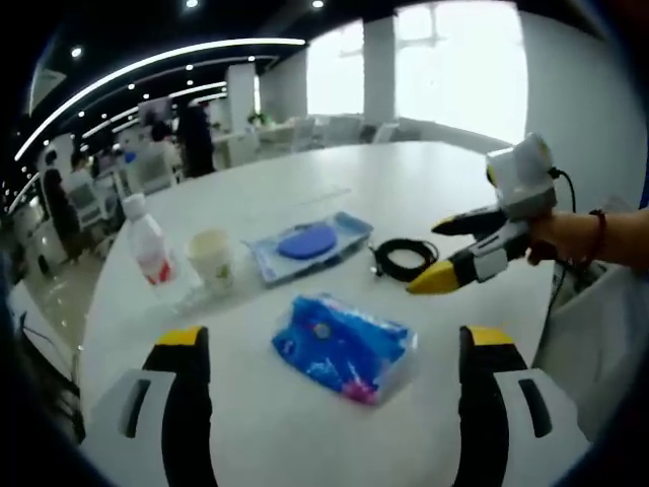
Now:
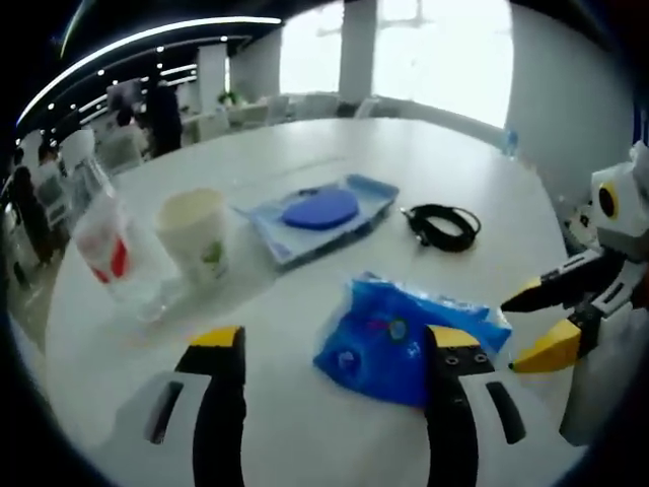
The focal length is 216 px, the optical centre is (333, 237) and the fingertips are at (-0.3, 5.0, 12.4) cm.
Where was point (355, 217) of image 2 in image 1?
[329, 250]
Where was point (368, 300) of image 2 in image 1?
[304, 311]
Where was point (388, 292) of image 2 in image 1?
[318, 307]
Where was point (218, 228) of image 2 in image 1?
[227, 257]
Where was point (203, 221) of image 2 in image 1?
[217, 252]
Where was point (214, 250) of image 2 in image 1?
[223, 270]
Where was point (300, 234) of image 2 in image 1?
[287, 262]
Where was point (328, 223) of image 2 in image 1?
[307, 255]
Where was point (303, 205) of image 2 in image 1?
[293, 239]
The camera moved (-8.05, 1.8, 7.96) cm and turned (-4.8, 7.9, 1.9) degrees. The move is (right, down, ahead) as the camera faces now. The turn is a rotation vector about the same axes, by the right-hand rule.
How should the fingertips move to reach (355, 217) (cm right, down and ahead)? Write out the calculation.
Same point in image 1: (329, 250)
Lens distortion: small
With the camera's turn undone = (329, 250) rotated by (4.8, -7.9, -1.9) degrees = (299, 233)
Disparity in x = 299 − 355 = -56 px
Pixels from centre = 299 − 333 = -34 px
Depth = (focal length × move right − pixels from centre × move ahead) / disparity = (216 × (-8.05) − (-34) × 7.96) / (-56) = (-1738.8 − (-270.64)) / (-56) = -1468.16 / (-56) = 26.2 cm
Right of the camera = (x − centre x) × depth / focal length = (355 − 333) × 26.2 / 216 = 2.7 cm
Down from the camera = (y − centre y) × depth / focal length = (217 − 237) × 26.2 / 216 = -2.4 cm
Offset = (right, down, depth) − fingertips = (2.7, -2.4, 26.2) − (-0.3, 5.0, 12.4) = (3.0, -7.4, 13.8) cm
Would the fingertips close on that exact spot? no
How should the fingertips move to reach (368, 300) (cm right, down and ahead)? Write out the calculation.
Same point in image 1: (304, 311)
Lens distortion: small
With the camera's turn undone = (304, 311) rotated by (4.8, -7.9, -1.9) degrees = (276, 294)
Disparity in x = 276 − 368 = -92 px
Pixels from centre = 276 − 333 = -57 px
Depth = (focal length × move right − pixels from centre × move ahead) / disparity = (216 × (-8.05) − (-57) × 7.96) / (-92) = (-1738.8 − (-453.72)) / (-92) = -1285.08 / (-92) = 14.0 cm
Right of the camera ≈ 2.4 cm
Down from the camera ≈ 4.3 cm
Offset = (right, down, depth) − fingertips = (2.4, 4.3, 14.0) − (-0.3, 5.0, 12.4) = (2.7, -0.7, 1.6) cm
Would the fingertips close on that exact spot? no
